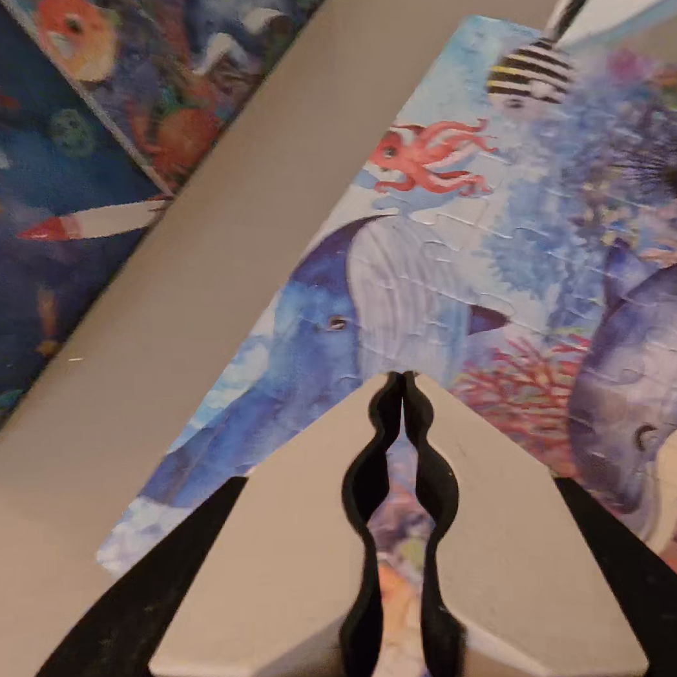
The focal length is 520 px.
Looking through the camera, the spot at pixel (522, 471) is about 9.1 centimetres away.
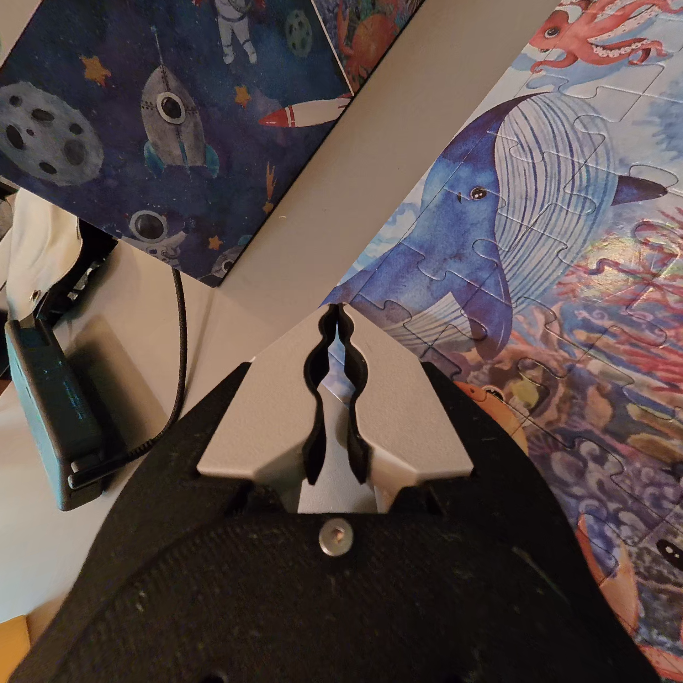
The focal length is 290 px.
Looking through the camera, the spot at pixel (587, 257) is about 11.8 centimetres away.
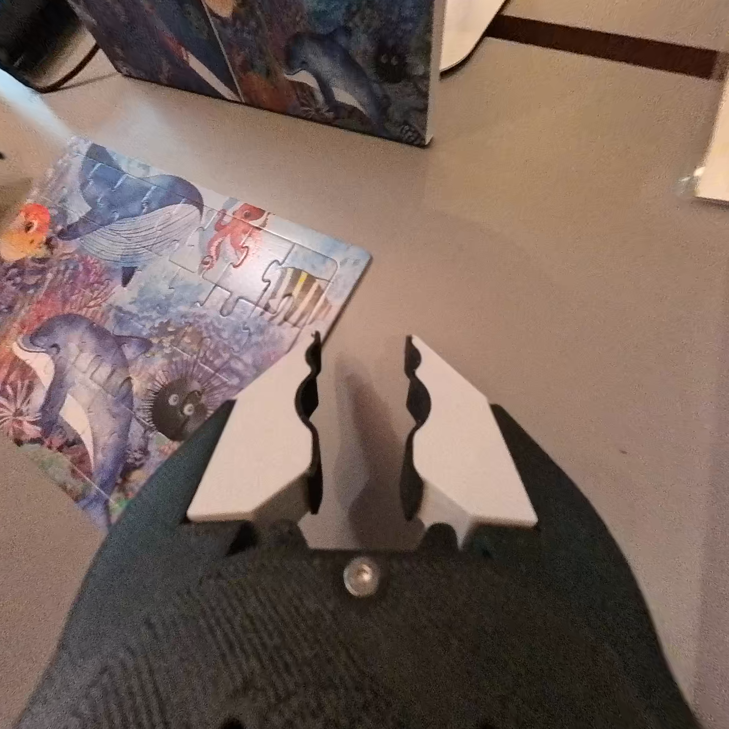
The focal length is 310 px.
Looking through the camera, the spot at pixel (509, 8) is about 20.8 centimetres away.
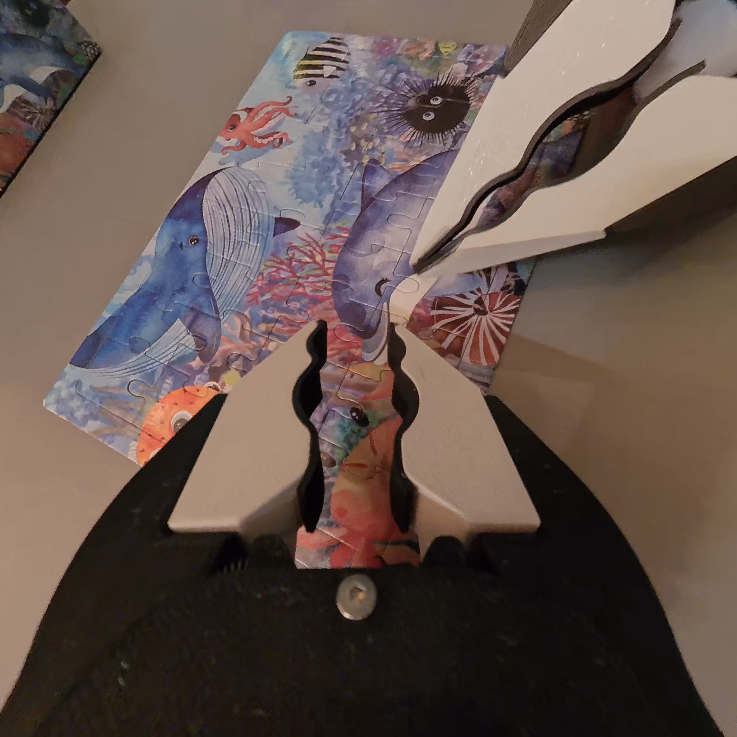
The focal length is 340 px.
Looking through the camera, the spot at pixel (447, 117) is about 19.7 centimetres away.
